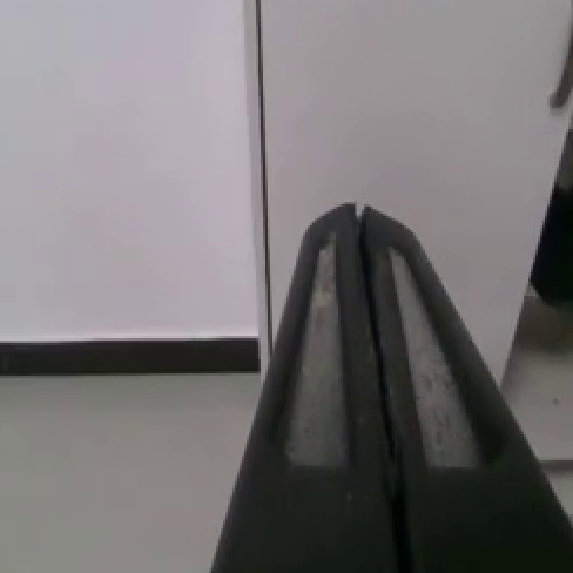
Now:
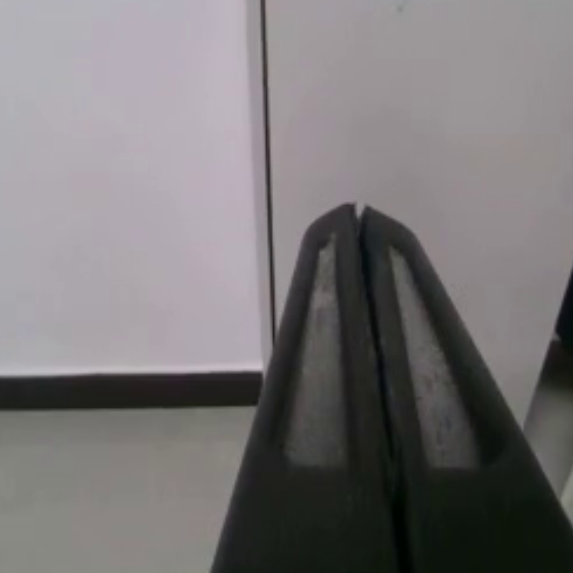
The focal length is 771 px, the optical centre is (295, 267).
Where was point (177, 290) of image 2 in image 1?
[178, 256]
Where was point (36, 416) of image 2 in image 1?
[43, 381]
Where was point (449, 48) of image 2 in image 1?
[426, 8]
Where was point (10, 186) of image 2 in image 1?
[20, 155]
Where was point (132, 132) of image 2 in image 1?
[136, 103]
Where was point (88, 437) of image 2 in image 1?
[93, 401]
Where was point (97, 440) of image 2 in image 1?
[102, 403]
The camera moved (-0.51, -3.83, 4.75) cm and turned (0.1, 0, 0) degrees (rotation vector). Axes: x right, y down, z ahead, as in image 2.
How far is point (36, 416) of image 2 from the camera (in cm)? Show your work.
Match in image 1: (43, 381)
Lens distortion: small
Corrected for the turn = (43, 381) rotated by (-0.1, 0, 0) degrees = (43, 382)
Disparity in y = 382 − 416 = -34 px
Pixels from centre = 382 − 267 = 115 px
Depth = (focal length × move down − pixels from centre × move ahead) ÷ disparity = (771 × (-3.83) − 115 × 4.75) ÷ (-34) = (-2952.93 − 546.25) ÷ (-34) = -3499.18 ÷ (-34) = 102.9 cm
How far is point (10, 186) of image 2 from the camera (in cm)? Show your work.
Match in image 1: (20, 155)
Lens distortion: small
Corrected for the turn = (20, 155) rotated by (-0.1, 0, 0) degrees = (20, 156)
Disparity in y = 156 − 186 = -30 px
Pixels from centre = 156 − 267 = -111 px
Depth = (focal length × move down − pixels from centre × move ahead) ÷ disparity = (771 × (-3.83) − (-111) × 4.75) ÷ (-30) = (-2952.93 − (-527.25)) ÷ (-30) = -2425.68 ÷ (-30) = 80.9 cm
